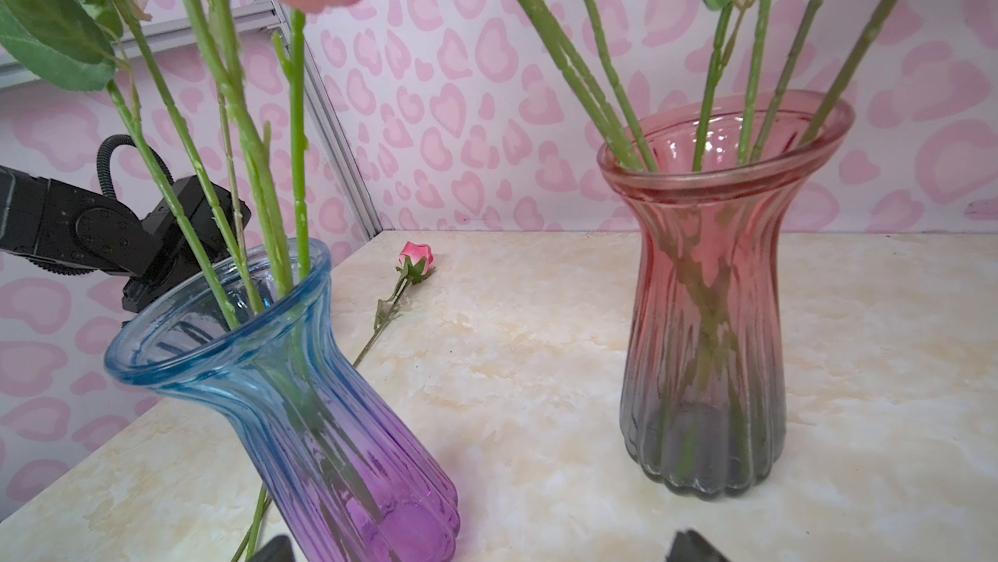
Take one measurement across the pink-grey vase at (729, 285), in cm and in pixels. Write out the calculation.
Real span ≈ 21.6 cm
Edges: (724, 108), (737, 494)
Span in pixels = sqrt((737 - 724)^2 + (494 - 108)^2) = 386 px
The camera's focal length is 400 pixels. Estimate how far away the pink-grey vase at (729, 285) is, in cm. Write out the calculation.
Distance from the camera = focal length * real span / span in pixels = 400 * 21.6 / 386 = 22.4 cm
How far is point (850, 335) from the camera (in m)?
0.341
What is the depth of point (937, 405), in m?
0.277
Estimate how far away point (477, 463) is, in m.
0.348
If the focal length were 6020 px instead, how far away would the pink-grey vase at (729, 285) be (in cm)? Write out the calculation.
Distance from the camera = focal length * real span / span in pixels = 6020 * 21.6 / 386 = 336.9 cm
